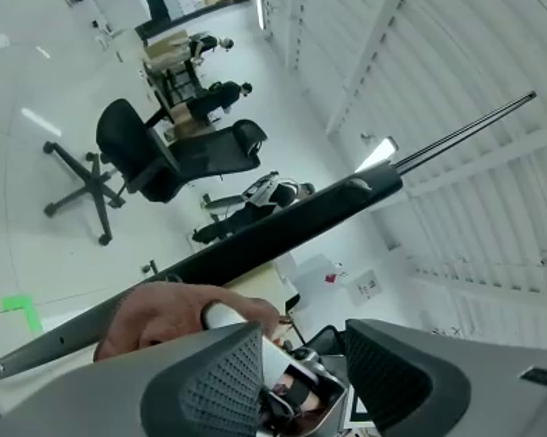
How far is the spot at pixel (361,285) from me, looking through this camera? About 3.35 m.
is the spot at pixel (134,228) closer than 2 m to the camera yes
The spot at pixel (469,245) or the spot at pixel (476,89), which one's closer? The spot at pixel (476,89) is nearer.
